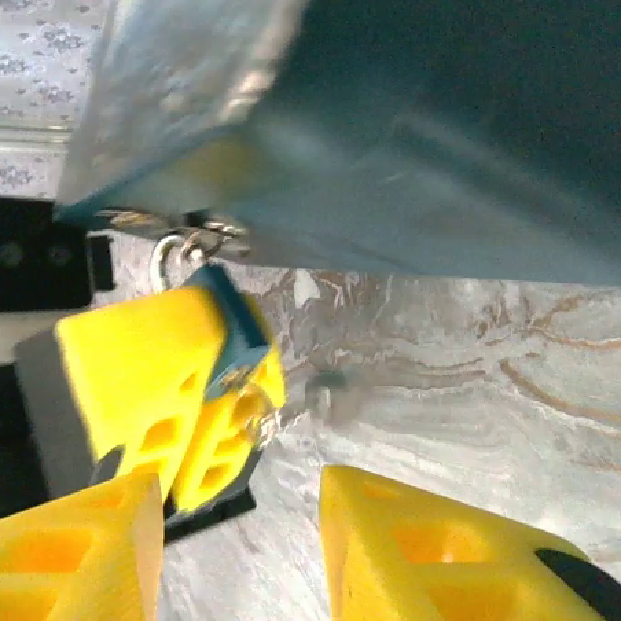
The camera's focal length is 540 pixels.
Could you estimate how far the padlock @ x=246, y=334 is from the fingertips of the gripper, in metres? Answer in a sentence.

The distance separating the padlock @ x=246, y=334 from the fingertips is 0.036 m.

